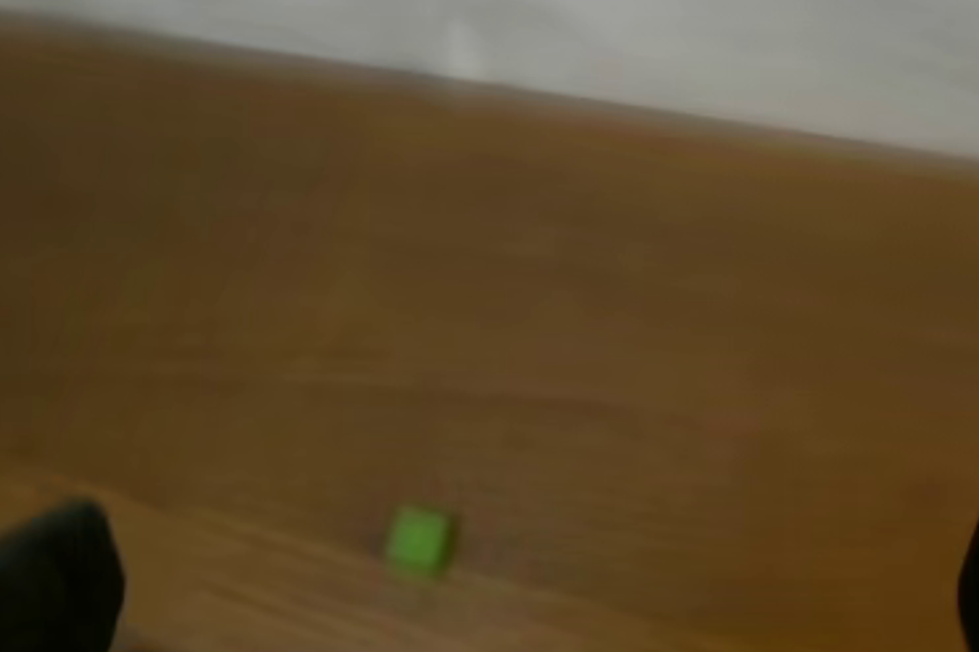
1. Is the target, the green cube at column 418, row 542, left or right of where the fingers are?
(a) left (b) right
(a) left
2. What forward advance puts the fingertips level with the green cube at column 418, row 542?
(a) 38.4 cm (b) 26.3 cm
(b) 26.3 cm
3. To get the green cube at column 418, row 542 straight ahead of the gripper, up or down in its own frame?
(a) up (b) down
(b) down
